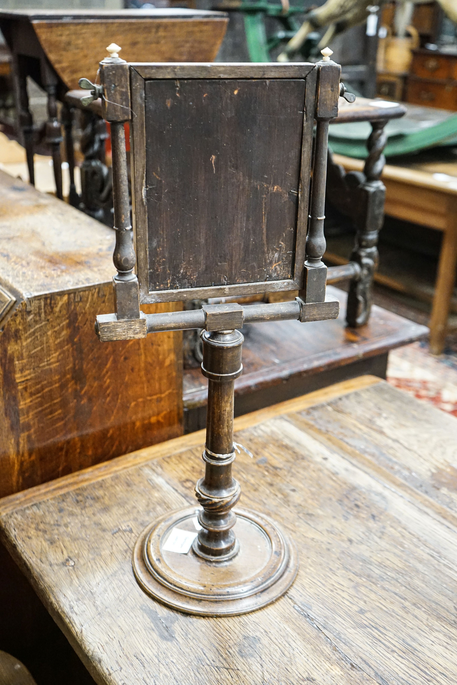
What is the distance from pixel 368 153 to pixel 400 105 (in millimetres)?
177

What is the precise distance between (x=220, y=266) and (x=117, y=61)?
0.28 meters

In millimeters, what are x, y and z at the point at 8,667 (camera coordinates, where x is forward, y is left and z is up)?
(1228, 407, -601)

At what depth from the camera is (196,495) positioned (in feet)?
3.34

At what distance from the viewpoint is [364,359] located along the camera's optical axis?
6.03 feet

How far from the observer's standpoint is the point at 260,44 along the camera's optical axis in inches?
161

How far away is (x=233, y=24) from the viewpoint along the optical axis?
4.27 m

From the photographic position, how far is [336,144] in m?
3.23

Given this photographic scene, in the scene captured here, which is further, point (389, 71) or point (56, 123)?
point (389, 71)

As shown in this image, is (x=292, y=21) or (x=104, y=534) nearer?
(x=104, y=534)

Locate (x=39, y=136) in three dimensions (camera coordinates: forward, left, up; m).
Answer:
(2.39, 0.68, 0.74)

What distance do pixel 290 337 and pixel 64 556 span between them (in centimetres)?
94

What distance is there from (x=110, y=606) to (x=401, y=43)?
6.45 meters

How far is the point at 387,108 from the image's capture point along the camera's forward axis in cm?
159

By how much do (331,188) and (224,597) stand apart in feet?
3.97

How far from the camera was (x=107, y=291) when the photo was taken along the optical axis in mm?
1233

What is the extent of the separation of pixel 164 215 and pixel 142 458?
652 mm

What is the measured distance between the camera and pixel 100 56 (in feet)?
6.61

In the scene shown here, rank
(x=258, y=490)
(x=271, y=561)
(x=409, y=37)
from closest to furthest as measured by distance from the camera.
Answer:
1. (x=271, y=561)
2. (x=258, y=490)
3. (x=409, y=37)

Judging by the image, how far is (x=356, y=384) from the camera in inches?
67.4

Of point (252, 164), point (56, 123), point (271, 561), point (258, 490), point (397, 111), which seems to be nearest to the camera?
point (252, 164)

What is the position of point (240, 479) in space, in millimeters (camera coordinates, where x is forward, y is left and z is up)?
(1306, -23, -269)
